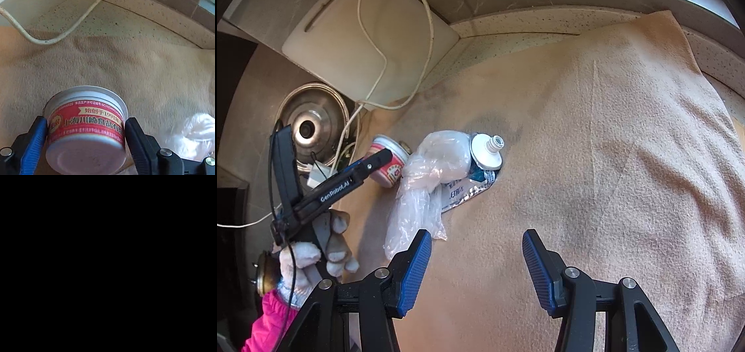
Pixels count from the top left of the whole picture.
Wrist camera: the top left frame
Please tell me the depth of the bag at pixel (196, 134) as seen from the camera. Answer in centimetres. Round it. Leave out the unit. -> 14
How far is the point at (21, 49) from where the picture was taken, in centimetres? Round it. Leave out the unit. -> 19
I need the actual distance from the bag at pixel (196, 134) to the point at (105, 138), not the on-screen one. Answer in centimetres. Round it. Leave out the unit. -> 10
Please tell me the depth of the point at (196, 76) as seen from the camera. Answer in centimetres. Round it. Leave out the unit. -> 24
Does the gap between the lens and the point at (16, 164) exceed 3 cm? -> yes
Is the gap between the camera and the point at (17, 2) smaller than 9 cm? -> no
